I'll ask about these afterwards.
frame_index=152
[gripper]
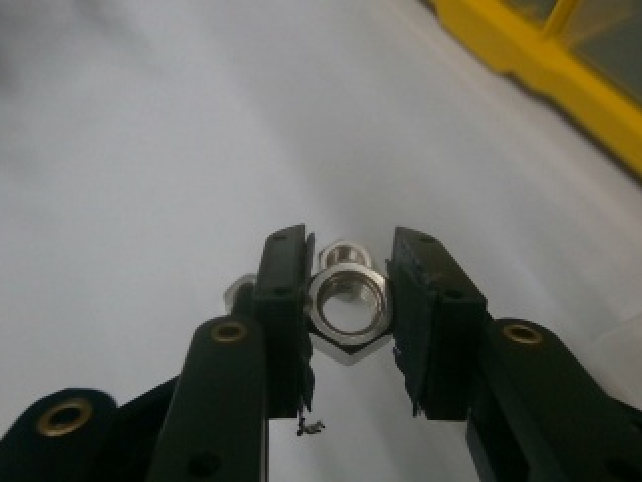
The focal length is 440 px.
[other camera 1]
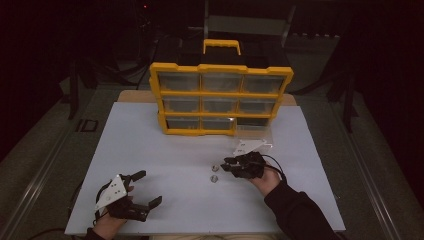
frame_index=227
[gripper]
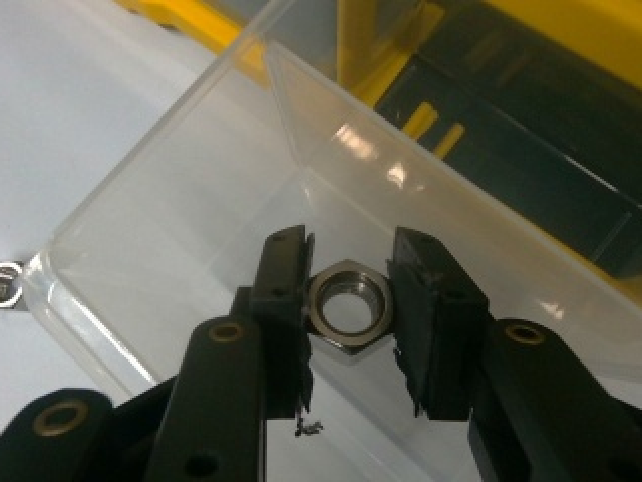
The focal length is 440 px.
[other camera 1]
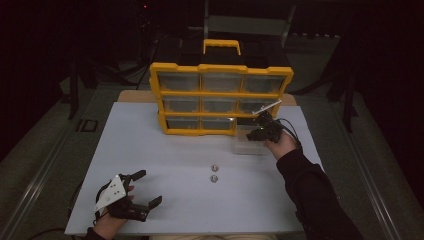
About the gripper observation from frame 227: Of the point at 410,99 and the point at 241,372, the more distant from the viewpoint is the point at 410,99.
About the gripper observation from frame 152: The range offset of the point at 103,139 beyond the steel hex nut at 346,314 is 0.041 metres.
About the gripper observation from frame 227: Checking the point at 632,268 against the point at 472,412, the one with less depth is the point at 472,412.
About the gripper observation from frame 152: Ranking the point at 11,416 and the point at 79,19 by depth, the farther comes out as the point at 79,19.
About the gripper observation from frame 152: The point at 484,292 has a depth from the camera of 0.178 metres.
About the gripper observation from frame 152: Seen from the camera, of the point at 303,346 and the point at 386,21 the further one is the point at 386,21.
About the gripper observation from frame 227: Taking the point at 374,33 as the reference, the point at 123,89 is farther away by 0.062 metres.
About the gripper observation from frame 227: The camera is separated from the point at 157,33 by 0.219 metres.
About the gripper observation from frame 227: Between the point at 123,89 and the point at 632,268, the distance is 0.229 metres.
